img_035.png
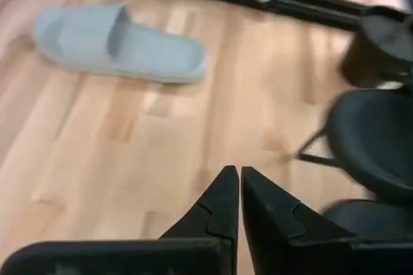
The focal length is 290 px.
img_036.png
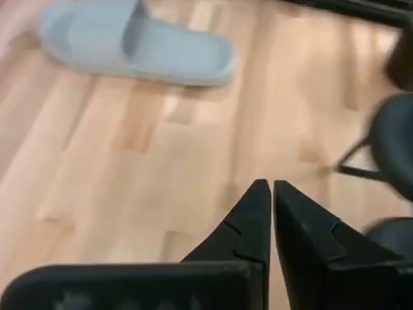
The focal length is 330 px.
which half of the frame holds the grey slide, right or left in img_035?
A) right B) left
B
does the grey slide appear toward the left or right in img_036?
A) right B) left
B
